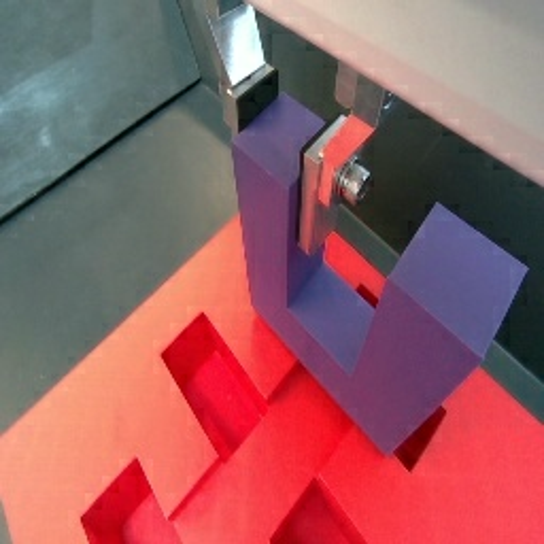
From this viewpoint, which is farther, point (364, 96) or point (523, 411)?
point (523, 411)

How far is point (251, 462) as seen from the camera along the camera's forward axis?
183 mm

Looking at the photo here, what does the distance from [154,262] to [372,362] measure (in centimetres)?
22.8

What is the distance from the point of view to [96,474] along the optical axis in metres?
0.18

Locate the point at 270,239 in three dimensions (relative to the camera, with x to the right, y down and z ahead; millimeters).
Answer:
(2, -11, 148)

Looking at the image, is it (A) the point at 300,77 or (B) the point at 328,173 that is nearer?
(B) the point at 328,173

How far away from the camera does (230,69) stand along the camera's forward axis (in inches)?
4.92

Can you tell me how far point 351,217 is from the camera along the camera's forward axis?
308 millimetres

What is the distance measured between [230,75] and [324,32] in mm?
56

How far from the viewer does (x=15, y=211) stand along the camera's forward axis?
351 mm

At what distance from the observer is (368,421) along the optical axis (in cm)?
16.1

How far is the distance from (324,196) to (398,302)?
0.121ft

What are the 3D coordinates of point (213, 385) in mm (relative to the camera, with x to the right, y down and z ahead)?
(-38, 63, 242)

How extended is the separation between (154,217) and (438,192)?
0.26 m

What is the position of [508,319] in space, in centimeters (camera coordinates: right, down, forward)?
(17.4, 2.6, 23.5)

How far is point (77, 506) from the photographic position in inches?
6.76

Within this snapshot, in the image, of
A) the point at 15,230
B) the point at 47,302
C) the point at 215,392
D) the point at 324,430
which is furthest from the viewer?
the point at 15,230

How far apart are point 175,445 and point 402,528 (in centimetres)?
11.9

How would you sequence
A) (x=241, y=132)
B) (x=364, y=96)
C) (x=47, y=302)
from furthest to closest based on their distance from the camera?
(x=47, y=302), (x=241, y=132), (x=364, y=96)

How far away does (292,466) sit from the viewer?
7.12 inches

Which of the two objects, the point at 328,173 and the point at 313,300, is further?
the point at 313,300

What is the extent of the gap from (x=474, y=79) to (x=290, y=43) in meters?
0.27

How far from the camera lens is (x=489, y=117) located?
0.202ft
